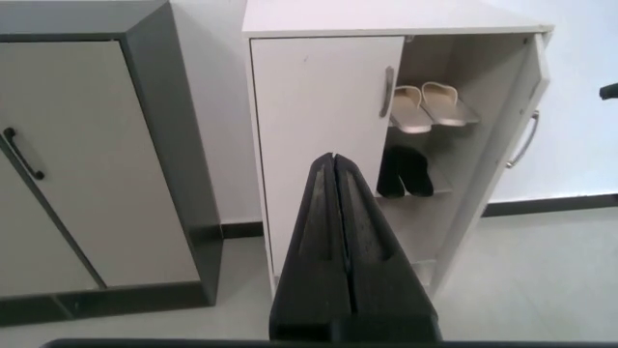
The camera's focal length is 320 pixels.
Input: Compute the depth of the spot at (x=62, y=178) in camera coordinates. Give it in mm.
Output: approximately 639 mm
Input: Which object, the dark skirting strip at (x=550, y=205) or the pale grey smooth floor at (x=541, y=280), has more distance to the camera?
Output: the dark skirting strip
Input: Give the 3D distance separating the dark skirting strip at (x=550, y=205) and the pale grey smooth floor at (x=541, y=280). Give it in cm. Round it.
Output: approximately 40 cm
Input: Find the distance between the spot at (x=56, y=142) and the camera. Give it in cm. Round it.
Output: approximately 59 cm
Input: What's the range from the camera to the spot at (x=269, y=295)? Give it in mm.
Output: approximately 1020 mm
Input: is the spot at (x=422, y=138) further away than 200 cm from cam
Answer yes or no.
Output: no
